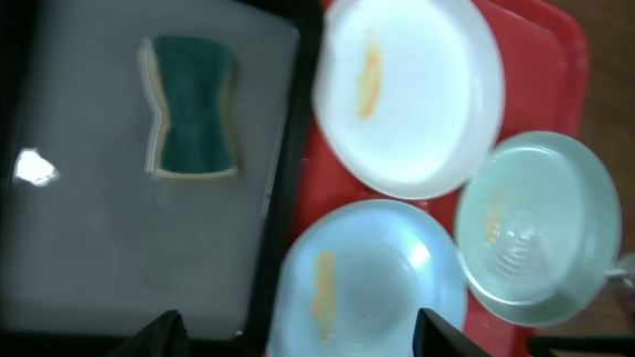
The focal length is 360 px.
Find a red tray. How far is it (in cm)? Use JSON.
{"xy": [538, 33], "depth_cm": 36.1}
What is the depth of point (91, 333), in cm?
24.7
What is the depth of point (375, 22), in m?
0.299
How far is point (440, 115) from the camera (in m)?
0.325
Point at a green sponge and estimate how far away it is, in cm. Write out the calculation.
Pixel: (187, 62)
Endpoints: (187, 36), (189, 177)
Size in pixels = √((189 - 187)² + (177 - 36)²) = 141 px
True size ≈ 8.9 cm
Depth = focal length × true size / size in pixels = 360 × 8.9 / 141 = 22.7 cm
